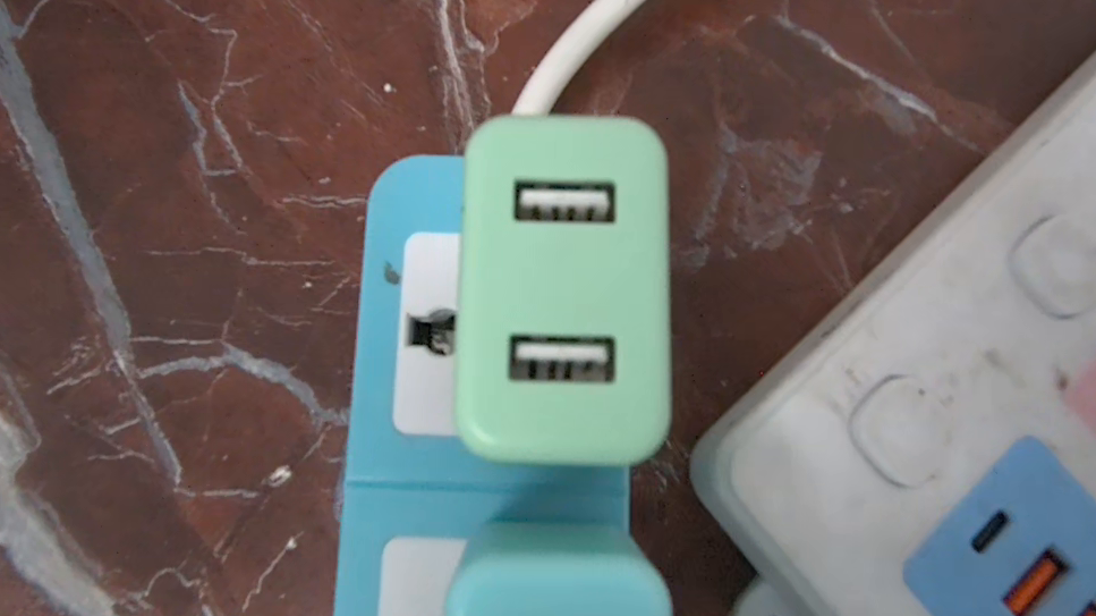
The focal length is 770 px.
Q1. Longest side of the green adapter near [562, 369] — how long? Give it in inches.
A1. 1.6 in.

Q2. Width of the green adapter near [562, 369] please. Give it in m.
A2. 0.025 m.

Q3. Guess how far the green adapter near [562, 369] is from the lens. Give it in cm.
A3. 9.3 cm.

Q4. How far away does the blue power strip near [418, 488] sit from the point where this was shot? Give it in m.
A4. 0.130 m.

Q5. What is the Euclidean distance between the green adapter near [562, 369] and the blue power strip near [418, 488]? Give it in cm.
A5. 5.0 cm.

